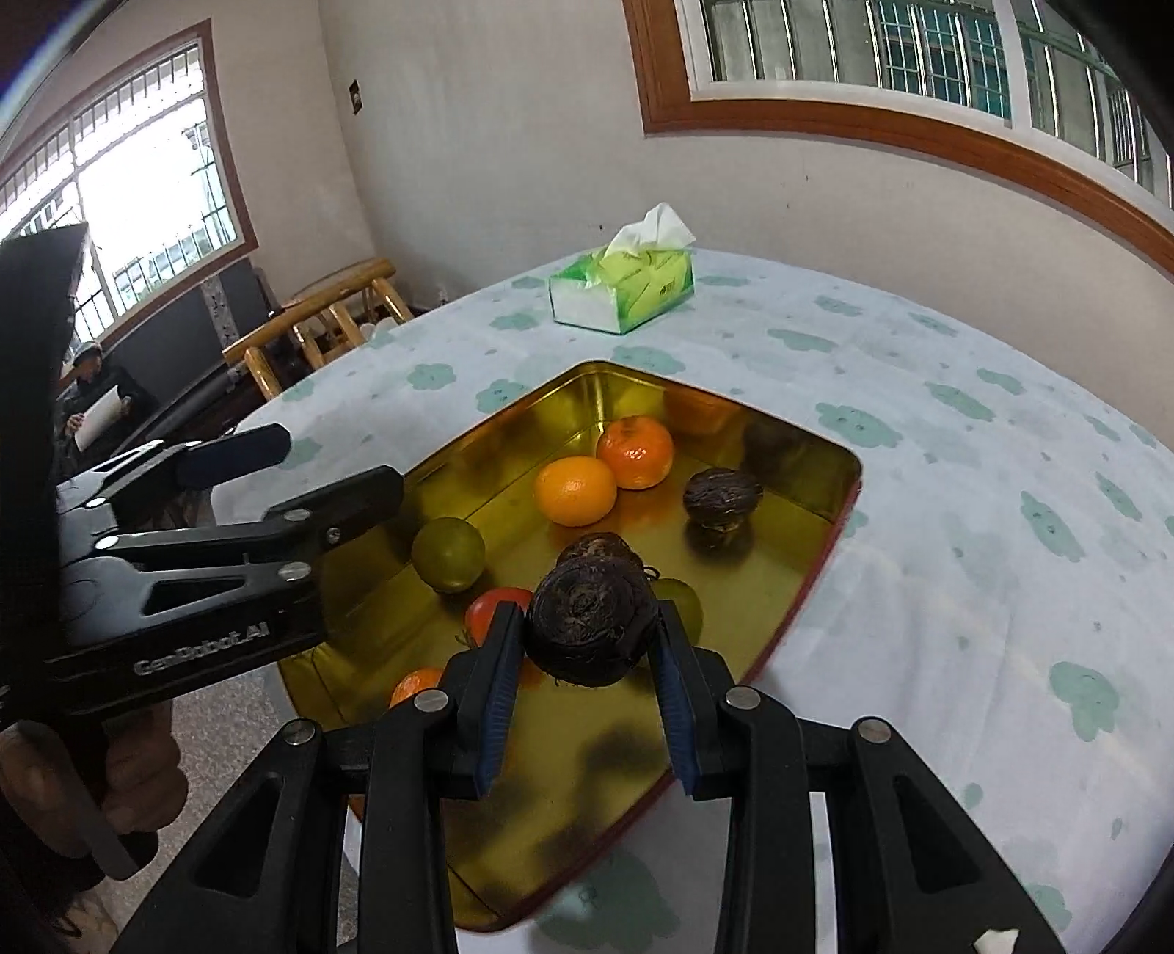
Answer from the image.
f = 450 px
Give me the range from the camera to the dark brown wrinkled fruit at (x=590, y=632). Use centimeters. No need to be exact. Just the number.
10

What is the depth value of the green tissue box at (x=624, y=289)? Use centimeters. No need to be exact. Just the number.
38

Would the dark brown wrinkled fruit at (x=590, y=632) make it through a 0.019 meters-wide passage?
No

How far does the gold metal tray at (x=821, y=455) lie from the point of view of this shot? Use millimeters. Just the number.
193

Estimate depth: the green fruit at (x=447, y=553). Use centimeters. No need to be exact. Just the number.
20

